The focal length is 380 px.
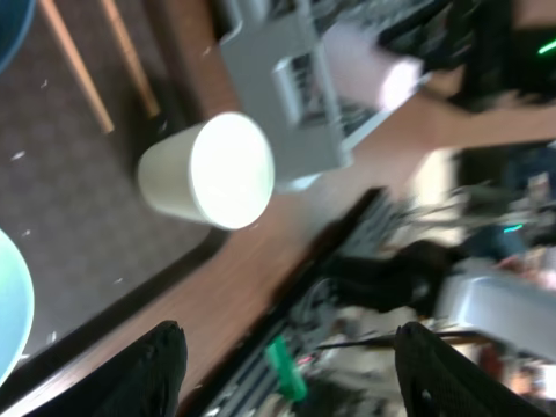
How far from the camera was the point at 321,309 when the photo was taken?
1.444 feet

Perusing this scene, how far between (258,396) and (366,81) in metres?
0.327

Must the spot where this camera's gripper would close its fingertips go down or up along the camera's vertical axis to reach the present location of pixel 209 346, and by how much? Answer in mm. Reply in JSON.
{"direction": "down", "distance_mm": 94}

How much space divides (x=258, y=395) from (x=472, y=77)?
13.83 inches

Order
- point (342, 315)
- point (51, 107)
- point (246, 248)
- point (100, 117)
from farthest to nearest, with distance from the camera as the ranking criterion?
point (342, 315), point (246, 248), point (100, 117), point (51, 107)

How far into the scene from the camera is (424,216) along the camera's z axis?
9.222 ft

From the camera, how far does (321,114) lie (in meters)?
0.341

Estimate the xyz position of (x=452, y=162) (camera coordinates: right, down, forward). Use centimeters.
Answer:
(141.0, -37.0, 299.2)

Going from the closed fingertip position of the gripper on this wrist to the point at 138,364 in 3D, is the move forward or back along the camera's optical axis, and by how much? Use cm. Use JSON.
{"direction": "back", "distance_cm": 2.1}

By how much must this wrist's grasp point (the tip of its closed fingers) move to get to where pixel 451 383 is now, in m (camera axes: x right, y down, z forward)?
(0.028, -0.003, -0.031)

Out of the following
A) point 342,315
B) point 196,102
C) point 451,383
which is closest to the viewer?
point 451,383

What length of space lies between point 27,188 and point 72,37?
106 millimetres

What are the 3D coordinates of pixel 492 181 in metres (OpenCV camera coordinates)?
(1.621, -0.205, 2.777)

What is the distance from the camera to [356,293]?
1.420 feet

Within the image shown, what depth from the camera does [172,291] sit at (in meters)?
0.310

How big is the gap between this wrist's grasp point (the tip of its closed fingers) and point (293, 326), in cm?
32.9

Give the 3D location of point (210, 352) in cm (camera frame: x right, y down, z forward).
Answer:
(-6.3, 13.4, 35.0)

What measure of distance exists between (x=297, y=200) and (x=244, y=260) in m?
0.108

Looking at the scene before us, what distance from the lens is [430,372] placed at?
0.238 ft

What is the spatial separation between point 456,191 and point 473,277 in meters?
2.702

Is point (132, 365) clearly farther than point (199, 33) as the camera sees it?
No

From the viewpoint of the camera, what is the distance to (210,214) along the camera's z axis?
9.53 inches

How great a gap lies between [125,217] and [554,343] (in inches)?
14.85

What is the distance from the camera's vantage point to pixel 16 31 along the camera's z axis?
0.635ft

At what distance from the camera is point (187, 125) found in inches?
12.89

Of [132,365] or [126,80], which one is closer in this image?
[132,365]

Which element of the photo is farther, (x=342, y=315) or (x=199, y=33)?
(x=342, y=315)
